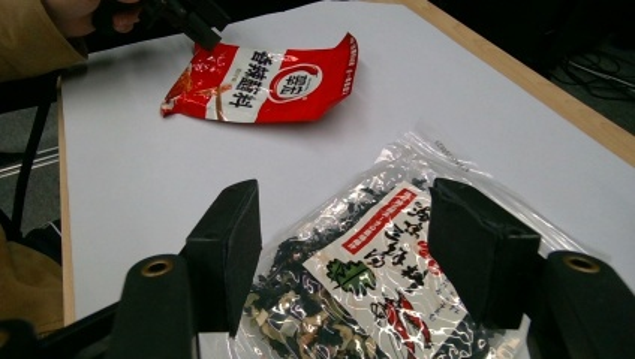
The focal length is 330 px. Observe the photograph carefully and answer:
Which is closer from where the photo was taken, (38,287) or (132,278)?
(132,278)

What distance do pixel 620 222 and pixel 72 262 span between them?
18.53 inches

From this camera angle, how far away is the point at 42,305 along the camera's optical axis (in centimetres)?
27.1

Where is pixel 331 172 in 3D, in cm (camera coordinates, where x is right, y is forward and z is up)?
(1.4, 31.7, 0.6)

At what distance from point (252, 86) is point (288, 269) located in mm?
238

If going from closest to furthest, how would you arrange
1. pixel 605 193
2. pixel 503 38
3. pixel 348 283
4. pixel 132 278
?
pixel 132 278 < pixel 348 283 < pixel 605 193 < pixel 503 38

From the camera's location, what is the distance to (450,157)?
1.061 ft

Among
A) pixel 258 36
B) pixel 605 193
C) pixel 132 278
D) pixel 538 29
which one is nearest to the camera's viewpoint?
pixel 132 278

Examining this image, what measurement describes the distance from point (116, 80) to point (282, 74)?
8.23 inches

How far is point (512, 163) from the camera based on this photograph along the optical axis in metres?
0.33

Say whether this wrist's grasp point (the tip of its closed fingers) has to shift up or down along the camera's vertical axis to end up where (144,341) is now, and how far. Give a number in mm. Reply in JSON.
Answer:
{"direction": "down", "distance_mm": 18}

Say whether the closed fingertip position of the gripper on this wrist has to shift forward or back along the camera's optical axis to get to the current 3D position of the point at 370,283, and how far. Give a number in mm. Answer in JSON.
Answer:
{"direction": "forward", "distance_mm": 112}

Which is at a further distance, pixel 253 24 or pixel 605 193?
pixel 253 24

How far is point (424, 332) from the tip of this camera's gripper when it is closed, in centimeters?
14.5

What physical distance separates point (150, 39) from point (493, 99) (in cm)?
47.3

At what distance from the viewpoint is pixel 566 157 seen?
332mm

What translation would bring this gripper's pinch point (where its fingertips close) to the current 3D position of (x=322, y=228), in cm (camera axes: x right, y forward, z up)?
(-0.4, 15.0, -3.3)

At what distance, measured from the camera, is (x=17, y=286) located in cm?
26.9

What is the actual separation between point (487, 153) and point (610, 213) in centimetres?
11.4

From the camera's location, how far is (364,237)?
0.25 metres

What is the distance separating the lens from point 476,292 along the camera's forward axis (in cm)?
7.6

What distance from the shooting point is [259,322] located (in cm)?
21.4

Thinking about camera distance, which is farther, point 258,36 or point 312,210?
point 258,36

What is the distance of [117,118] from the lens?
0.36m

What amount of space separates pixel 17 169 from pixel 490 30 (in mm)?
1993

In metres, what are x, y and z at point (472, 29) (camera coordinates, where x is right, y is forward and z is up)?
(0.732, 1.522, 0.709)

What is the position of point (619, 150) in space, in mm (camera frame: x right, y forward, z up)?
(341, 365, 33)
